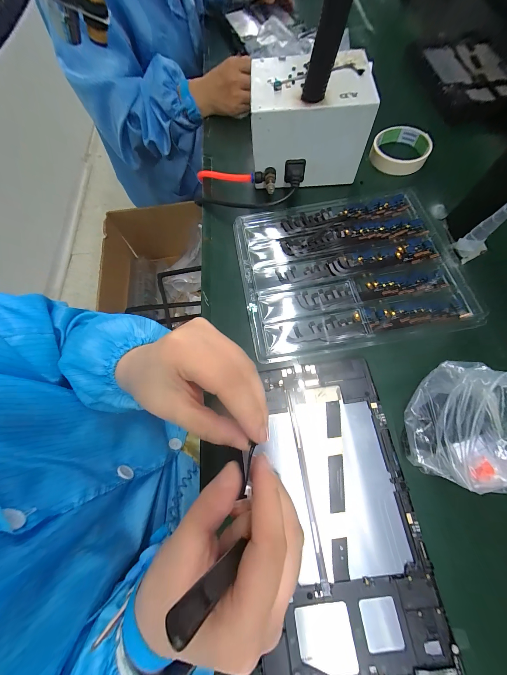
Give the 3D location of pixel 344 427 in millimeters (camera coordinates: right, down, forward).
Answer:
(91, 90, 236)

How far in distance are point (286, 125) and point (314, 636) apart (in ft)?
1.707

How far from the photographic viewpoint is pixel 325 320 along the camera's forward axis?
298mm

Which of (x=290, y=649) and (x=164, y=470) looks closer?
(x=290, y=649)

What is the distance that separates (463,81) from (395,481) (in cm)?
67.9

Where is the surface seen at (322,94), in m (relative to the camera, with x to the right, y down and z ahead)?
(0.083, -0.295, 0.287)

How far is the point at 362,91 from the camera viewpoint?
0.291 meters

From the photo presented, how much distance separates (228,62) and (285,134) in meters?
0.238

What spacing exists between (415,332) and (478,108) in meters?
0.467

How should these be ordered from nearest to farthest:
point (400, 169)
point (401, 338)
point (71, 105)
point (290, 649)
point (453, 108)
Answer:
point (290, 649)
point (401, 338)
point (400, 169)
point (453, 108)
point (71, 105)

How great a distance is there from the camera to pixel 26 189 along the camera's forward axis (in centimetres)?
82.6

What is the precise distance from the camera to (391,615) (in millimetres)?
188

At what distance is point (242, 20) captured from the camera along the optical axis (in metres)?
0.549

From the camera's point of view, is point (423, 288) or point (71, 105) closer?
point (423, 288)

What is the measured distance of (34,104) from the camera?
596mm

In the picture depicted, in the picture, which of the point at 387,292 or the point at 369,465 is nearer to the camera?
the point at 369,465

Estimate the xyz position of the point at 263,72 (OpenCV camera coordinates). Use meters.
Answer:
(0.013, -0.360, 0.321)

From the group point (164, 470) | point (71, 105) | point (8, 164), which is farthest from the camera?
point (8, 164)

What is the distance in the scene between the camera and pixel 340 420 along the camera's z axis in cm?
23.8

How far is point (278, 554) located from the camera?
110 millimetres

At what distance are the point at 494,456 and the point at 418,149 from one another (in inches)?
18.06

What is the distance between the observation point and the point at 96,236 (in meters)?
1.248

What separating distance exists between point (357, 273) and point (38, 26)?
2.352 feet
